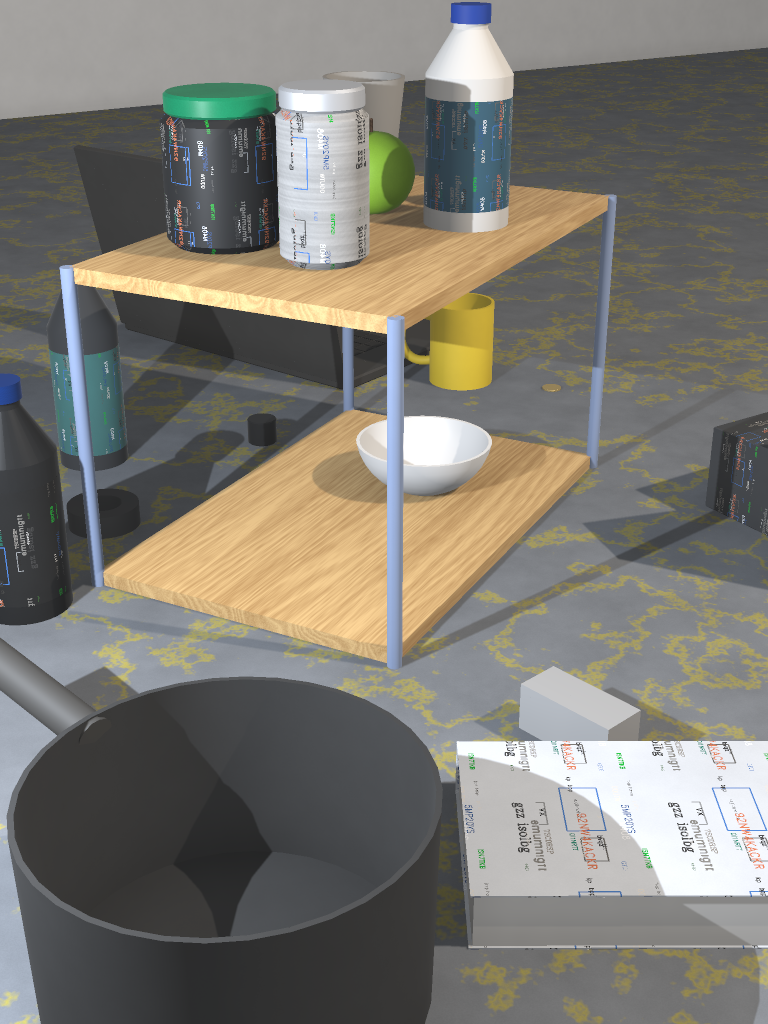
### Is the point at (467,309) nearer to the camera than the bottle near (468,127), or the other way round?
bottle near (468,127)

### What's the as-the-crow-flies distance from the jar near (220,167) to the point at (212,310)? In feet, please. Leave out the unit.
1.9

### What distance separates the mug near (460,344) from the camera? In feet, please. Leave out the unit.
4.7

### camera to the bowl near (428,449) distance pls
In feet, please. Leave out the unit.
4.1

